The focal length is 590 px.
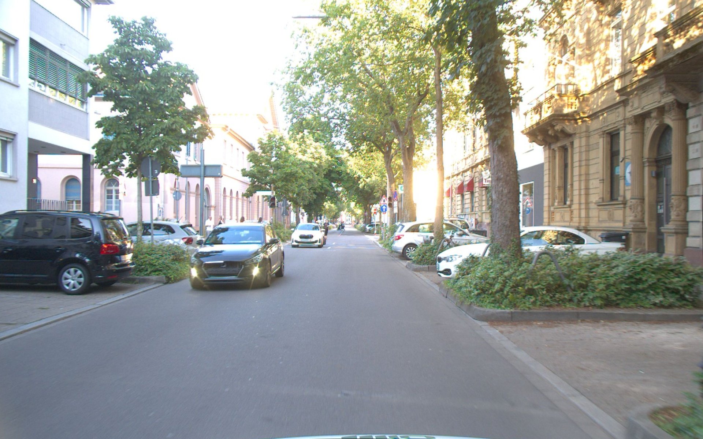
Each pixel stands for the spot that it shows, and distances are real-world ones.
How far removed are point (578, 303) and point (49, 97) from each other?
68.2 ft

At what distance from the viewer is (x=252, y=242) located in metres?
14.1

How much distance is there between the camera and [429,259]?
63.3 ft

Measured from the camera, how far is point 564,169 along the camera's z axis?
79.5 feet

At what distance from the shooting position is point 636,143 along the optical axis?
17.2 meters

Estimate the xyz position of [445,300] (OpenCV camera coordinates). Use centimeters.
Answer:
(171, 156, 1146)

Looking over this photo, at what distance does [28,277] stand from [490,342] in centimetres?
963

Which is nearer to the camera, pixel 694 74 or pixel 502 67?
pixel 502 67

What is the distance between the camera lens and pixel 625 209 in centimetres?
1849

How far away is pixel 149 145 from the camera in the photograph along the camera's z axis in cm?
1556

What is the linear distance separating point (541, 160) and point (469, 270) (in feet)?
54.5

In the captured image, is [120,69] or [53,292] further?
[120,69]

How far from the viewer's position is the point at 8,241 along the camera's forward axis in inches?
480

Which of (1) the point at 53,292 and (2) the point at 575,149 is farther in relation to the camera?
(2) the point at 575,149

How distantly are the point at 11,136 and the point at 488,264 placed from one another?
56.7ft

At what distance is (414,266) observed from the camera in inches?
752

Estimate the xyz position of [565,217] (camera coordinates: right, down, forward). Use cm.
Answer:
(823, 4, 2330)

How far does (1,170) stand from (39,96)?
3451 mm

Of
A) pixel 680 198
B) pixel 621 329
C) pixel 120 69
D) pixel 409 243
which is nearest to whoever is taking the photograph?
pixel 621 329

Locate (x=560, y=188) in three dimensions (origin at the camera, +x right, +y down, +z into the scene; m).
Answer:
(8.30, -1.08, 24.20)

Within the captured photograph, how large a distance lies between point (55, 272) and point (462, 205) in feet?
120

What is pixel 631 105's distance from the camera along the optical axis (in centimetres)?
1743

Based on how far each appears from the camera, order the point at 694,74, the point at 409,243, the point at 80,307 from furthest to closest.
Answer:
the point at 409,243, the point at 694,74, the point at 80,307
